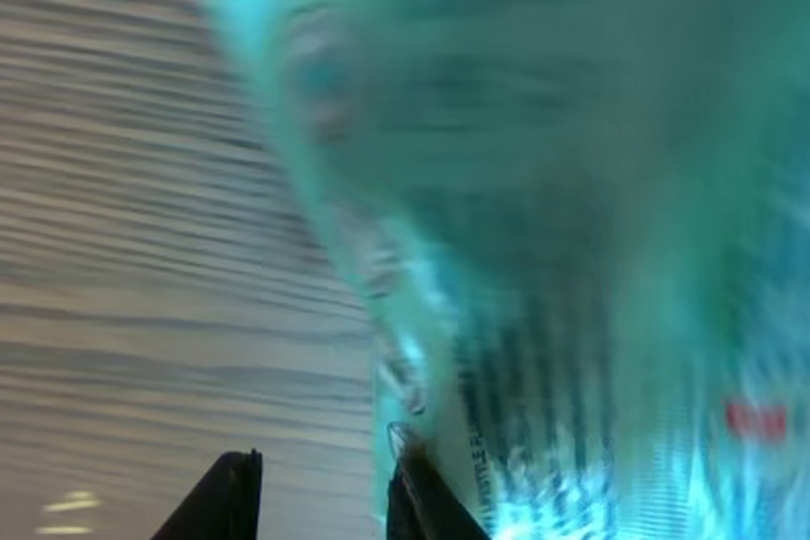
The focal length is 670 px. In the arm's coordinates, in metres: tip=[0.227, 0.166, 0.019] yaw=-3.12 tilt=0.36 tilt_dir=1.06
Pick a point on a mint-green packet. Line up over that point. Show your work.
Mint-green packet: at (616, 88)
Spot straight below the gripper: (352, 337)
Gap right in the image ≈ 0.030 m
Gap up in the image ≈ 0.051 m
Image right, in the arm's axes = (cos(yaw), sin(yaw)) = (cos(-3.12), sin(-3.12)) = (-1.000, -0.022)
Image up, in the arm's axes = (-sin(yaw), cos(yaw)) = (0.022, -1.000)
Move = gap right × image right + gap up × image up = 0.030 × (-1.000, -0.022) + 0.051 × (0.022, -1.000) = (-0.029, -0.052) m
Target = tip + move = (0.227, 0.166) + (-0.029, -0.052) = (0.198, 0.114) m
Length of the move = √((-0.029)² + (-0.052)²) = 0.060 m
Lined up before moving (within 0.02 m)? 0.060 ≥ 0.02, so no
